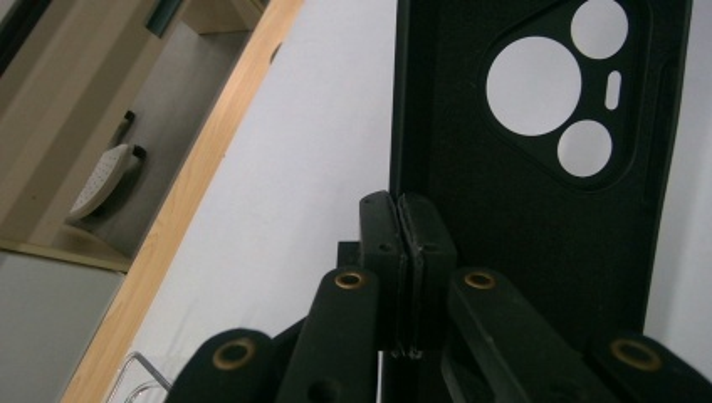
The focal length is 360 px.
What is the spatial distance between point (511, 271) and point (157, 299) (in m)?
0.347

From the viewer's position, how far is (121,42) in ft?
3.868

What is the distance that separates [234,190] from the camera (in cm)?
35.1

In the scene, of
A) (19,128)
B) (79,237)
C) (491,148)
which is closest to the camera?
(491,148)

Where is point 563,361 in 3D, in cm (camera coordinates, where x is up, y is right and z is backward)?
(-2.3, 2.9, -5.1)

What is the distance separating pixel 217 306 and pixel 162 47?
129.6cm

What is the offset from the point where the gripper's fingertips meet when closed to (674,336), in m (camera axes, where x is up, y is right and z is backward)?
(-0.057, 0.137, -0.055)

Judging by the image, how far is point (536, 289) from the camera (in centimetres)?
9.9

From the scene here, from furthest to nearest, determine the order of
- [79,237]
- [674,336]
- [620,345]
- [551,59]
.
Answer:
[79,237] → [551,59] → [674,336] → [620,345]

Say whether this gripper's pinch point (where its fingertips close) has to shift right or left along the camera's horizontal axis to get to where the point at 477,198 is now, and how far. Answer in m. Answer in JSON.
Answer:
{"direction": "right", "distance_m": 0.022}

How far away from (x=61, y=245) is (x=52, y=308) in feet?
0.652

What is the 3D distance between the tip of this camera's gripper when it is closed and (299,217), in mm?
197

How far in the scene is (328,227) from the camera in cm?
28.3

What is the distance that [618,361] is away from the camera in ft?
0.169

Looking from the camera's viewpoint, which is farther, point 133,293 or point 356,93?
point 133,293

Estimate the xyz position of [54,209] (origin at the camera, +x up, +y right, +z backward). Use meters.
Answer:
(-0.028, -0.948, -1.135)

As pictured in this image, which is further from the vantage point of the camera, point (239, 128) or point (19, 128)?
point (19, 128)

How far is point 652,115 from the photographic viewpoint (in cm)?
10.1

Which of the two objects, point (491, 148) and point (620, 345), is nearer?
point (620, 345)

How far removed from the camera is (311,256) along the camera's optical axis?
0.922 ft

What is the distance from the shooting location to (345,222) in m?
0.278

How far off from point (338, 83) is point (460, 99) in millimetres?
261

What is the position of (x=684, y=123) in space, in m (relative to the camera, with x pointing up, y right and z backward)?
(0.042, 0.179, -0.196)

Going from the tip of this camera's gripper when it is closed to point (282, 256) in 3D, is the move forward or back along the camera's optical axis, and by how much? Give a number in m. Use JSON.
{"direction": "forward", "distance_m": 0.182}

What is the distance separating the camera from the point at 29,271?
1.082m

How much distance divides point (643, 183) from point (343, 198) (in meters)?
0.207

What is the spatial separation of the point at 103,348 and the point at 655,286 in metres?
0.471
